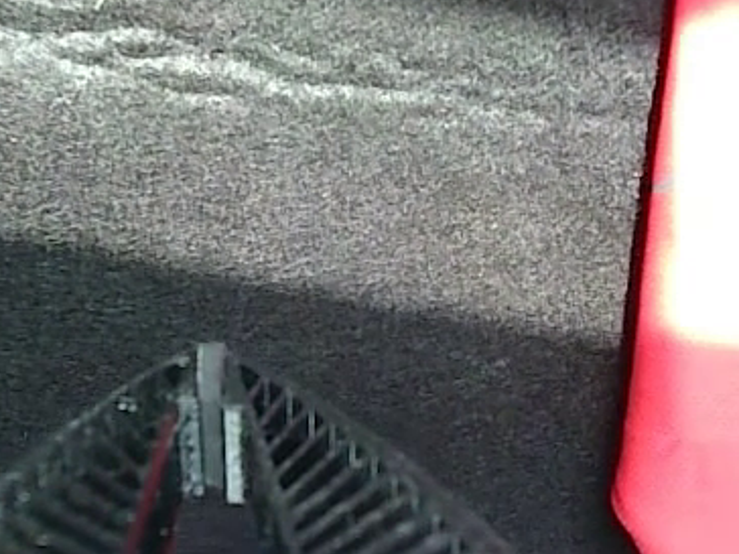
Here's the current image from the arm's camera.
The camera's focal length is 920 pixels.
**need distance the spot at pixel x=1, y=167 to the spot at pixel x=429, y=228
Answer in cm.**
9.4 cm

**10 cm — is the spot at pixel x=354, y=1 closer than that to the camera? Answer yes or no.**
no

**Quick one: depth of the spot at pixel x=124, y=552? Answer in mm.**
92 mm

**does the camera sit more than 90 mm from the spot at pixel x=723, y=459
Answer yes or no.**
yes

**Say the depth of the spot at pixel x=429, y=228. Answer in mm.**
208 mm

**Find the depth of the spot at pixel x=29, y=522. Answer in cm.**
9.4 cm

